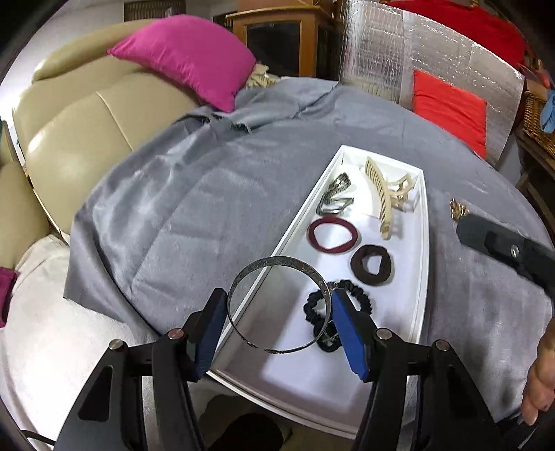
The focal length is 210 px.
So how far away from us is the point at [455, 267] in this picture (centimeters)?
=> 19.7 centimeters.
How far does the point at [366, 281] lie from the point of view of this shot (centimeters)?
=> 19.1 centimeters.
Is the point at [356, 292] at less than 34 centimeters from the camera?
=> Yes.
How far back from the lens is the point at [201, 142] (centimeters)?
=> 37.7 centimeters.
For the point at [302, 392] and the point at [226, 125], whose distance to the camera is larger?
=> The point at [226, 125].
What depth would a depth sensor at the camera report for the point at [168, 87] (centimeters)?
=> 38.7 centimeters.
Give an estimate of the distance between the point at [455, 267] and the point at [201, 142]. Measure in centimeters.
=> 47.8 centimeters.
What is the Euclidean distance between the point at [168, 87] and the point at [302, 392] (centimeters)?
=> 63.8 centimeters.
